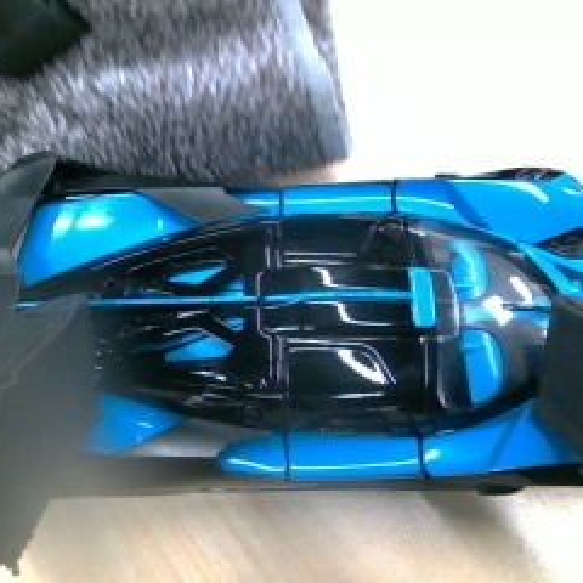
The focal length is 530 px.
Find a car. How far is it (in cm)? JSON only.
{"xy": [321, 312], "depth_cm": 9.4}
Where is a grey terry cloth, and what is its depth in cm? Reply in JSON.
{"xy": [193, 91], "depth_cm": 11.6}
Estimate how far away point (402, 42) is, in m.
0.16
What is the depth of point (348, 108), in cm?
15.4
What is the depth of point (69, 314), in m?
0.07
